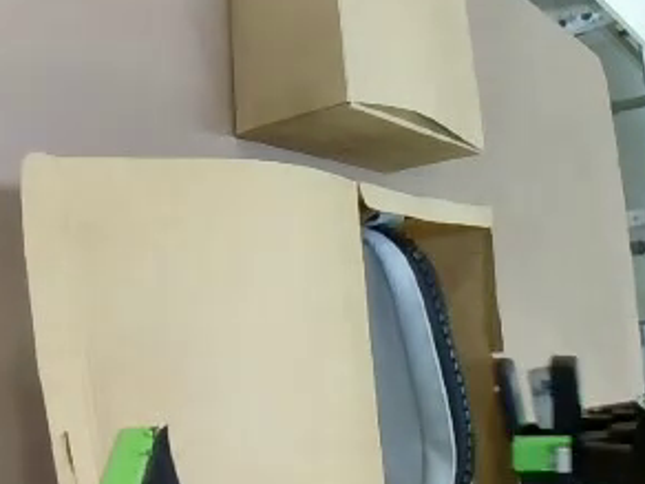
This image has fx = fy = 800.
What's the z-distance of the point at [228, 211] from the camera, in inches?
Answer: 14.3 in.
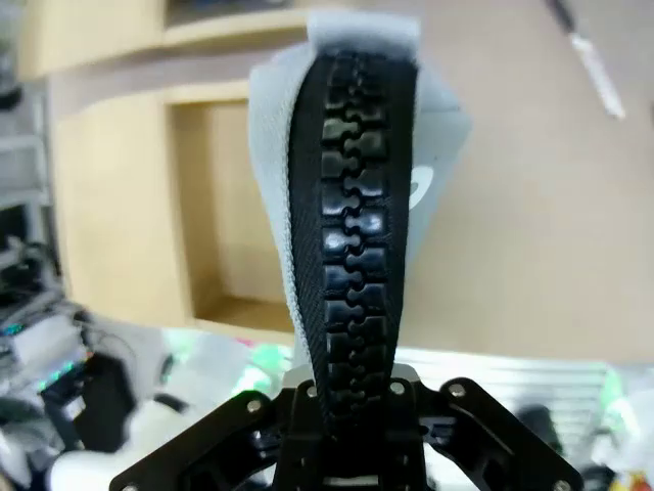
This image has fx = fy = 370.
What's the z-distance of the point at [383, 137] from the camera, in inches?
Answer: 2.6 in.
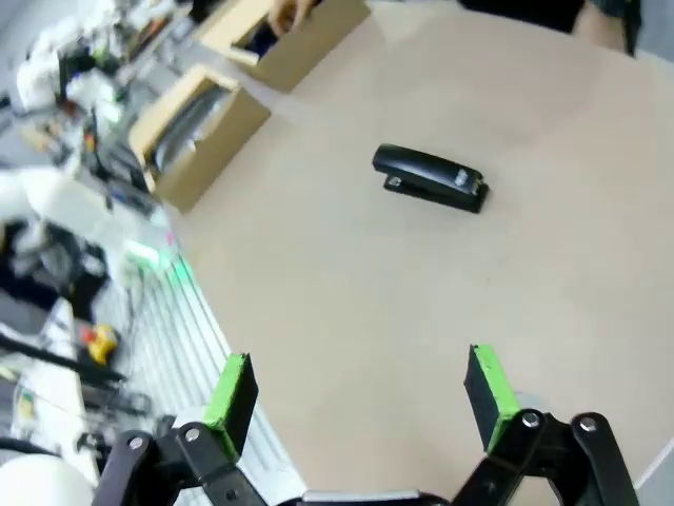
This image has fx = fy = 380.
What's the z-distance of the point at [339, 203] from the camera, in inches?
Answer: 18.2 in.
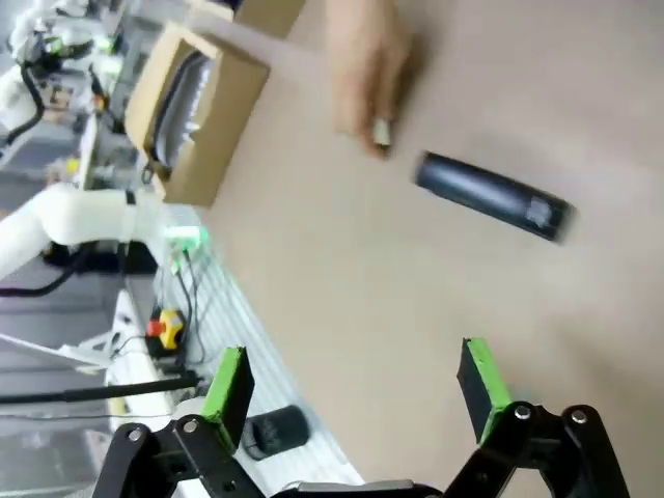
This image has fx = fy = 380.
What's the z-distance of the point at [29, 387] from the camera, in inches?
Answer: 85.1 in.
